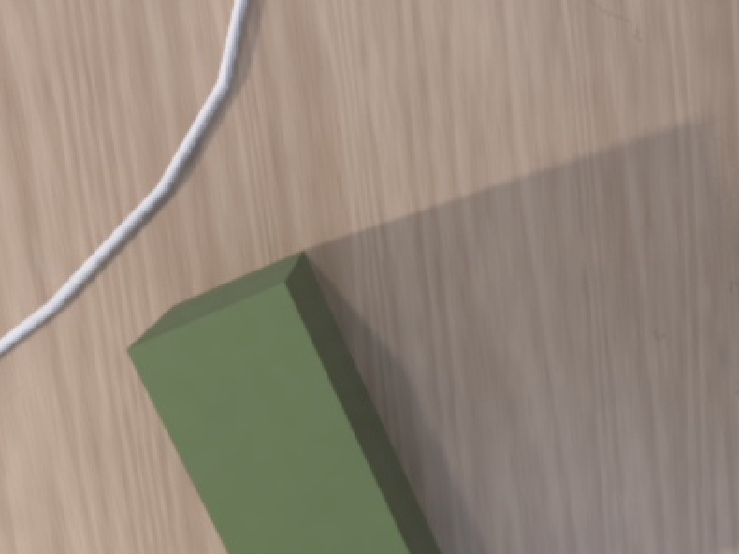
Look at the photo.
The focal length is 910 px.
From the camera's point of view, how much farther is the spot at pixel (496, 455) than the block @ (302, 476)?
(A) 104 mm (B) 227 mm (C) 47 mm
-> C
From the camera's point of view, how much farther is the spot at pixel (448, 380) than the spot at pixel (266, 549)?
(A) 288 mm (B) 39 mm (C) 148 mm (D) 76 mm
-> B
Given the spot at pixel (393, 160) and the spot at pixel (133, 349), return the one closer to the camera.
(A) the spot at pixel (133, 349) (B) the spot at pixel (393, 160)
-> A
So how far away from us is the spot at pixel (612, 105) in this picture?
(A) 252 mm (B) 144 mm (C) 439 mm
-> A
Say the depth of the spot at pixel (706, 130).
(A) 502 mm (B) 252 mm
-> B
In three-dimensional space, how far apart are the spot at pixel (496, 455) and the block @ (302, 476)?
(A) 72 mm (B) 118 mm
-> A
